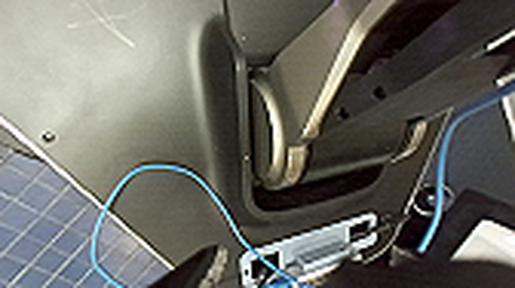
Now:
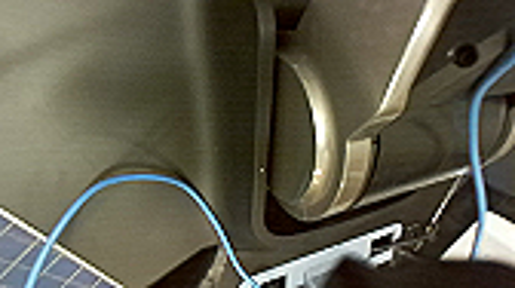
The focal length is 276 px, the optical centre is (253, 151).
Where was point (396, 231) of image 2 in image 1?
[372, 220]
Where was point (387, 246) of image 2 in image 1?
[365, 233]
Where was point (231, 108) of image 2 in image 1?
[223, 118]
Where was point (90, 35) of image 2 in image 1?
[136, 78]
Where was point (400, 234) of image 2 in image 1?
[375, 223]
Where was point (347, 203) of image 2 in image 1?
[299, 170]
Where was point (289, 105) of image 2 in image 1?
[257, 111]
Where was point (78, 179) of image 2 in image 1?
[126, 168]
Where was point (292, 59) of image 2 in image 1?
[256, 83]
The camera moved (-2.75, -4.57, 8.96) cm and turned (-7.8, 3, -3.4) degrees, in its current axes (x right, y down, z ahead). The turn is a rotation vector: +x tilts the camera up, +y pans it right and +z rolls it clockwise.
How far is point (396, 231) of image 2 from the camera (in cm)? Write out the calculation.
Same point in image 1: (372, 220)
Lens distortion: small
Corrected for the turn = (372, 220) rotated by (7.8, -3, 3.4) degrees = (349, 186)
Disparity in x = 349 - 396 = -47 px
Pixels from centre = 349 - 253 = 96 px
Depth = (focal length * move right - pixels from centre * move ahead) / disparity = (276 * (-2.75) - 96 * 8.96) / (-47) = (-759 - 860.16) / (-47) = -1619.16 / (-47) = 34.5 cm
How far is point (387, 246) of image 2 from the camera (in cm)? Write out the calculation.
Same point in image 1: (365, 233)
Lens distortion: small
Corrected for the turn = (365, 233) rotated by (7.8, -3, 3.4) degrees = (342, 198)
Disparity in y = 198 - 246 = -48 px
Pixels from centre = 198 - 151 = 47 px
Depth = (focal length * move down - pixels from centre * move ahead) / disparity = (276 * (-4.57) - 47 * 8.96) / (-48) = (-1261.32 - 421.12) / (-48) = -1682.44 / (-48) = 35.1 cm
